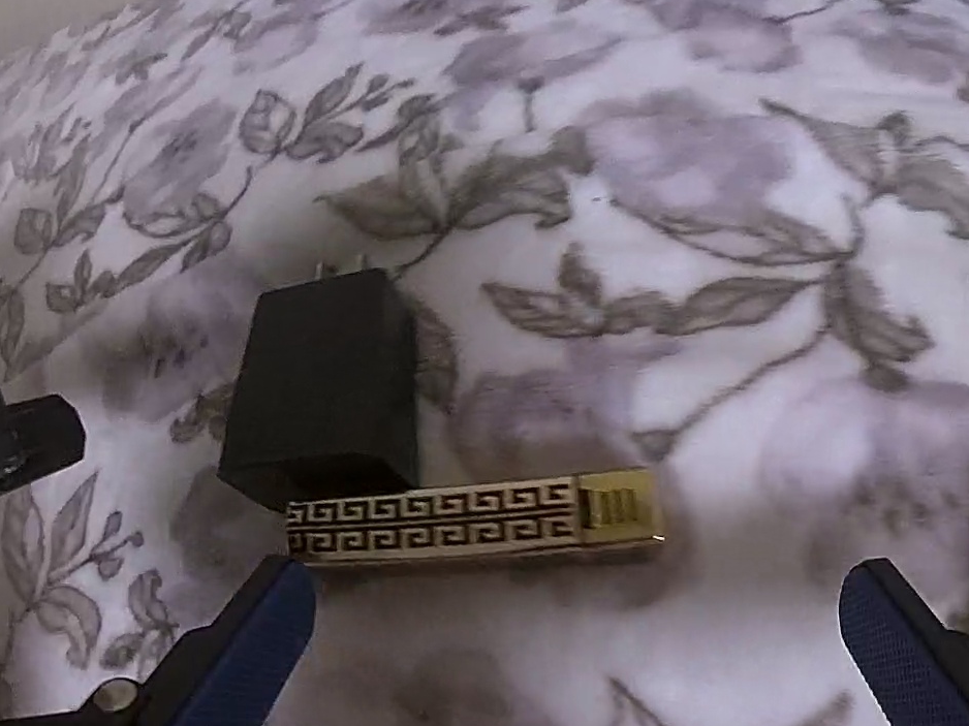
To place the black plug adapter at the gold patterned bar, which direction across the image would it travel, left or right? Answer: right
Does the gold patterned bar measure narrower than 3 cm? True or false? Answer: true
